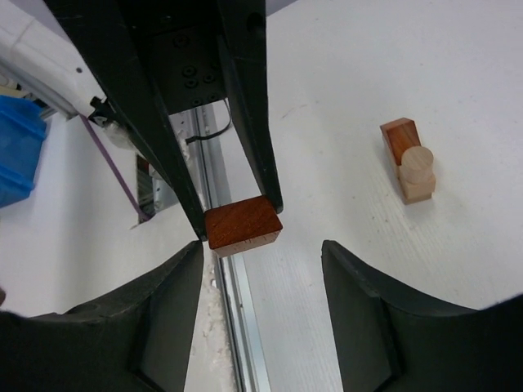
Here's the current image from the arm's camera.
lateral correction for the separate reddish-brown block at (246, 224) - left 0.8 cm
